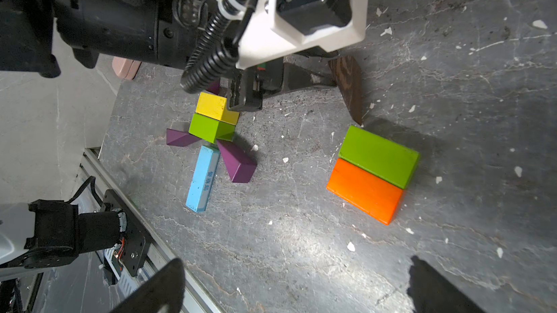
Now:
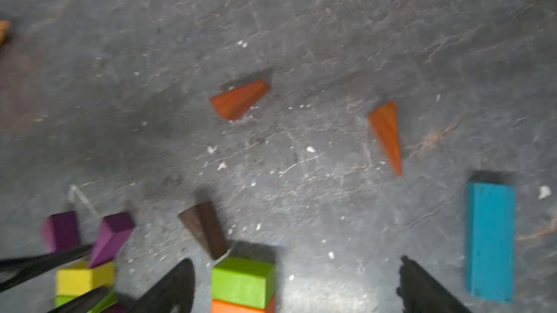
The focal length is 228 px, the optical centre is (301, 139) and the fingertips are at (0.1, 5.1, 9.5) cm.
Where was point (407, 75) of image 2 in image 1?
out of view
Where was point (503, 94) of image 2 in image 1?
out of view
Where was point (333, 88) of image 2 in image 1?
out of view
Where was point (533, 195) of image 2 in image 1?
out of view
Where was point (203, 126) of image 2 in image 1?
out of view
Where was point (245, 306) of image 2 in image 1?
[378, 178]
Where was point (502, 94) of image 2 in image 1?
out of view
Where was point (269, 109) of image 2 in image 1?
out of view
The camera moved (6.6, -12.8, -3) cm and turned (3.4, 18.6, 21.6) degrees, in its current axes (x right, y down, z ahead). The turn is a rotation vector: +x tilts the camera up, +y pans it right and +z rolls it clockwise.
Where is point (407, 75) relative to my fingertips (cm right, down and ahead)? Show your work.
Same point in image 1: out of view, so can't triangulate
Estimated depth: about 22.9 cm
Right of the camera: about 10.7 cm
Down from the camera: about -6.1 cm
From the fingertips = (right, down, depth) - fingertips = (10.7, -6.1, 22.9) - (0.1, 5.1, 9.5) = (10.6, -11.2, 13.4) cm
Would the fingertips close on that exact spot? no
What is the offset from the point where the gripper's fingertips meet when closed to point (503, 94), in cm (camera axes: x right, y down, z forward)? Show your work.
Same point in image 1: out of view, so can't triangulate
Estimated depth: about 20.7 cm
Right of the camera: about 18.5 cm
Down from the camera: about -3.9 cm
From the fingertips = (right, down, depth) - fingertips = (18.5, -3.9, 20.7) - (0.1, 5.1, 9.5) = (18.4, -9.0, 11.2) cm
Would the fingertips close on that exact spot? no
